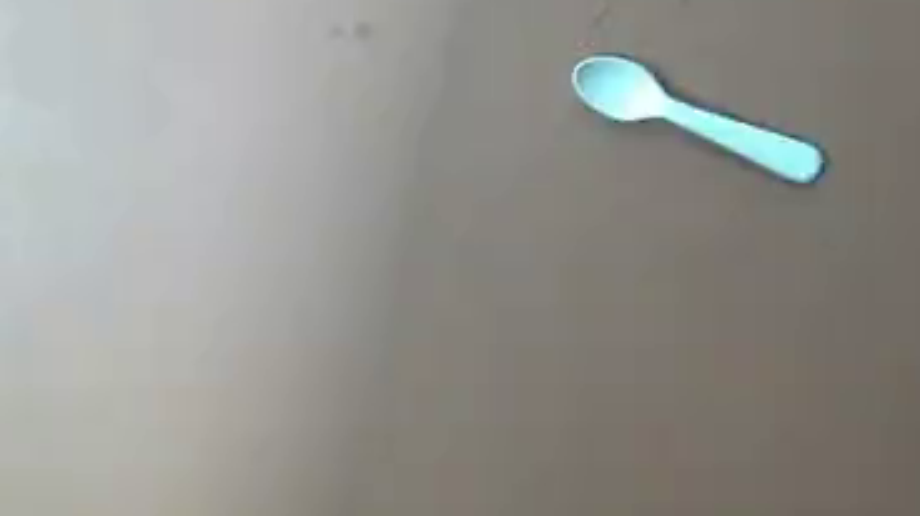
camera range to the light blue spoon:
56 centimetres
